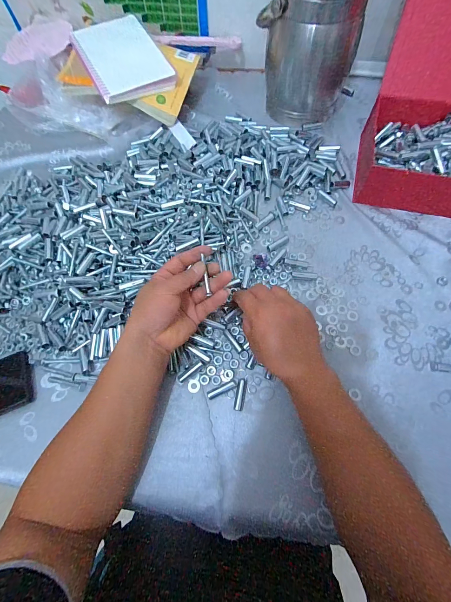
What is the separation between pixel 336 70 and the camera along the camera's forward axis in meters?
0.493

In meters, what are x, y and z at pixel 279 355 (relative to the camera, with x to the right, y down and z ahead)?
(0.062, 0.063, 0.314)

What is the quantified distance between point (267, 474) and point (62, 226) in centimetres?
48.2

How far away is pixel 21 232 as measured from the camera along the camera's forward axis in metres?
0.465

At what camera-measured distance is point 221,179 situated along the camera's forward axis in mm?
482

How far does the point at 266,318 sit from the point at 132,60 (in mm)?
584

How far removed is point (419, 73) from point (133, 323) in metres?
0.628

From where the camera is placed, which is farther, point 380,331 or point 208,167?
point 208,167

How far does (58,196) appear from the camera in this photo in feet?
1.619

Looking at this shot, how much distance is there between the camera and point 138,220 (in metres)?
0.447

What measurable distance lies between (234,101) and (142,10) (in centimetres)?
28.4

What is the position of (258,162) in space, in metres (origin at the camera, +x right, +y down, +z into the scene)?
(0.061, -0.256, 0.501)

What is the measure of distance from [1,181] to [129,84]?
1.048 ft

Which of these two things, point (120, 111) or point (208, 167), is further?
point (120, 111)

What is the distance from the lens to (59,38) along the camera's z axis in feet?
1.972

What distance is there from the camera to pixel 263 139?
1.705 feet

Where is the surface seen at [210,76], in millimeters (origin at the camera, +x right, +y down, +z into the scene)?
(-35, -538, 651)

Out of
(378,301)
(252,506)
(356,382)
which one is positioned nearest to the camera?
(252,506)

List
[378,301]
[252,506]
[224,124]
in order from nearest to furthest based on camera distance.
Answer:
[252,506] < [378,301] < [224,124]

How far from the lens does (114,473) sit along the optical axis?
291 millimetres

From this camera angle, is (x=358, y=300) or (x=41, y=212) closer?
(x=358, y=300)

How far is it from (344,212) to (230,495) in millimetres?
464

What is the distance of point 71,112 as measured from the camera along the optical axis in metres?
0.569
